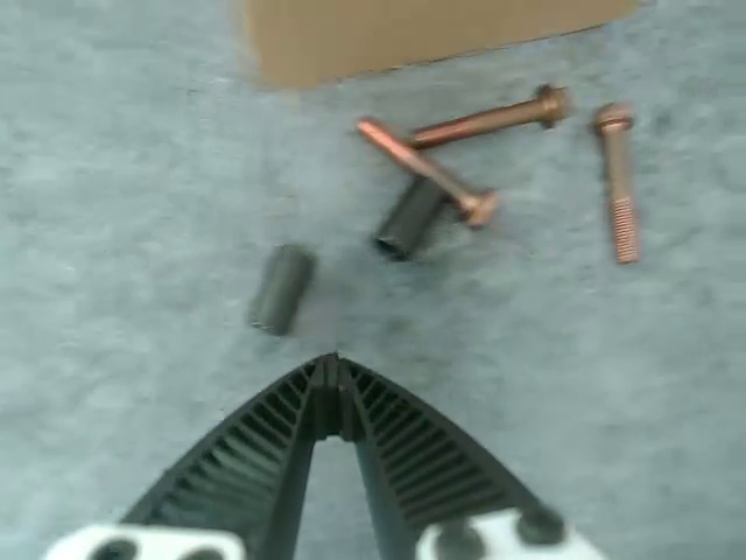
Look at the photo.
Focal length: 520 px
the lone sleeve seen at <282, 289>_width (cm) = 1.8
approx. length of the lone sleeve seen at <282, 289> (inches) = 1.5
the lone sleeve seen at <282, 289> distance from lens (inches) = 8.2
